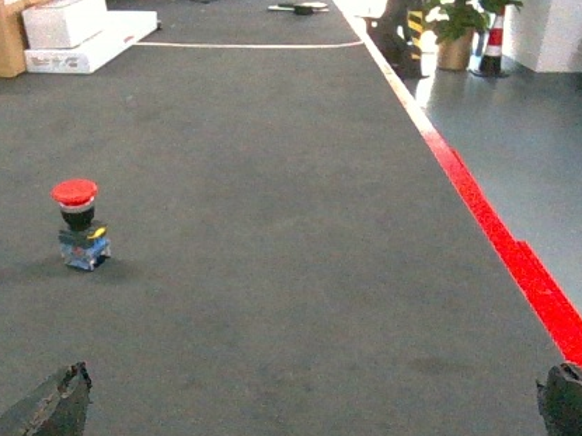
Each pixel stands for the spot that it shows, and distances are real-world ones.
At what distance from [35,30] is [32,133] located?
0.395m

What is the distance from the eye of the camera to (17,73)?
3.720 feet

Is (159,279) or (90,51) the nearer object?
(159,279)

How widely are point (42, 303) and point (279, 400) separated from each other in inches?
8.90

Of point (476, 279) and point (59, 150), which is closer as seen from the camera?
point (476, 279)

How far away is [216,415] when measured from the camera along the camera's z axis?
365 mm

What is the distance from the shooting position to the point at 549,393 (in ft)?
0.330

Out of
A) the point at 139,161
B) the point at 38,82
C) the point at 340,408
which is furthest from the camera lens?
the point at 38,82

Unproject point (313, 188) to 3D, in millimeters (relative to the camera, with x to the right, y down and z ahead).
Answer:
(27, -36, 707)

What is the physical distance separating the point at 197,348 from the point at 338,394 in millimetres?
113

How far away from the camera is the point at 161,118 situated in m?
0.928

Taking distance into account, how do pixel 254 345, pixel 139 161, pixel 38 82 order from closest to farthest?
pixel 254 345
pixel 139 161
pixel 38 82

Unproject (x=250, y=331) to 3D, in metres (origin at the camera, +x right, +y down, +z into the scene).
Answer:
(-0.033, 0.091, 0.445)

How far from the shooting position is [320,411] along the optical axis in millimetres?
373

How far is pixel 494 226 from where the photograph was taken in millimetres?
635

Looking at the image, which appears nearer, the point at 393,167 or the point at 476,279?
the point at 476,279

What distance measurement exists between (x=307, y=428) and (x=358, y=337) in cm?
10.5

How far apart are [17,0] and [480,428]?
1.160 metres

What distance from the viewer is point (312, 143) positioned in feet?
2.784

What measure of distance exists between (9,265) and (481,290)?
436mm

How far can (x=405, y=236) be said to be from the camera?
60.4 cm

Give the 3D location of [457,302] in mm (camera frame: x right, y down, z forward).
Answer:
(145, 74, 496)

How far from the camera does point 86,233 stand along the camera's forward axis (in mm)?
494
